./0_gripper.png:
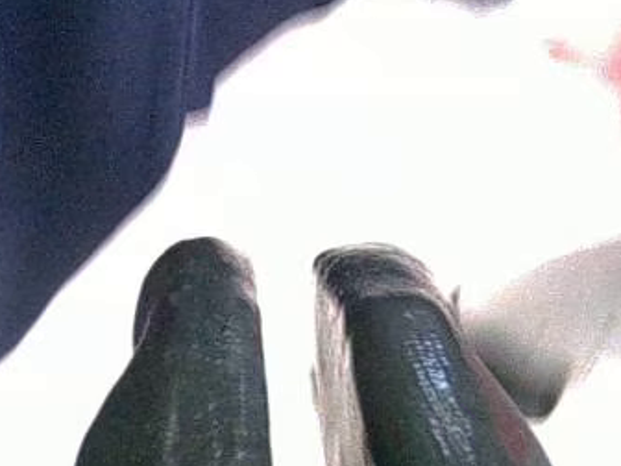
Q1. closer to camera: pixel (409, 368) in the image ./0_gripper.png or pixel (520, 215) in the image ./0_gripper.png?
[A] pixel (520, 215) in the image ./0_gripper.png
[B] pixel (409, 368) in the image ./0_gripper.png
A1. [B]

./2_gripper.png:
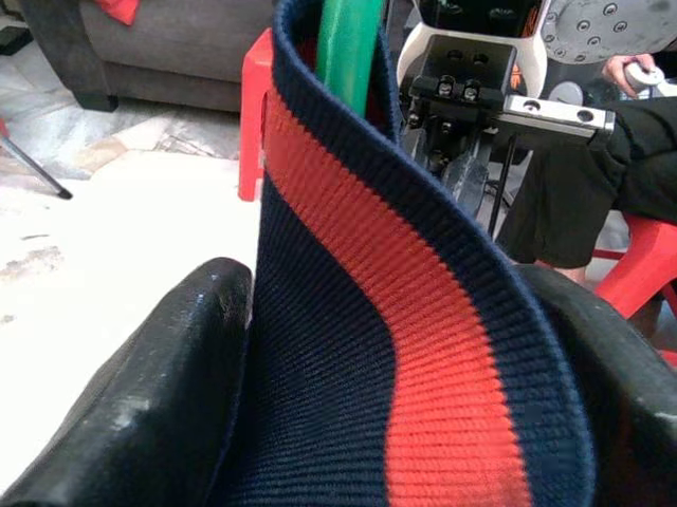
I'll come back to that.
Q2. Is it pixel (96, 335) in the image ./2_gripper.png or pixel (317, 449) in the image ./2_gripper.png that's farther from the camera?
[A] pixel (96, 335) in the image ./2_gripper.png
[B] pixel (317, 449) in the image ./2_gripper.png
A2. [A]

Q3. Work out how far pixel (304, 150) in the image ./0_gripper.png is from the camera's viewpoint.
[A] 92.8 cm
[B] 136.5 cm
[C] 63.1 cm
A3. [A]

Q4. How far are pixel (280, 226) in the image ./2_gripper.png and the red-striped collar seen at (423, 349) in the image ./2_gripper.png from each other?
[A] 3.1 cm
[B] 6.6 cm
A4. [A]

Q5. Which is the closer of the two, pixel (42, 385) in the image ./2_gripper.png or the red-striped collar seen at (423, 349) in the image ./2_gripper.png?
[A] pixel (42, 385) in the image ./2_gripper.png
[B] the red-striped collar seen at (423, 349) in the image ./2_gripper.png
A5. [B]

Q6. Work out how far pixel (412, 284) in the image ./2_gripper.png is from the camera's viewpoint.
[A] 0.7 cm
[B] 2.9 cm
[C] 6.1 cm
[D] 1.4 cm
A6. [C]

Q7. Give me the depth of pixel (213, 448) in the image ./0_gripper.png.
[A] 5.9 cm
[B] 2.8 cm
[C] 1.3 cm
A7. [A]

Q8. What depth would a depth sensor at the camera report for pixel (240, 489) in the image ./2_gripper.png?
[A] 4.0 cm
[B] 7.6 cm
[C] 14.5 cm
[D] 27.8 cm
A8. [B]

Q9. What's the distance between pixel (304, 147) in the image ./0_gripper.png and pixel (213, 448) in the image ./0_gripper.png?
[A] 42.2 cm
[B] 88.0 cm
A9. [B]

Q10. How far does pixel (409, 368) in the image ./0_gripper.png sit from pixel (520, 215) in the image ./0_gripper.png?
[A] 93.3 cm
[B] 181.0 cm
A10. [A]

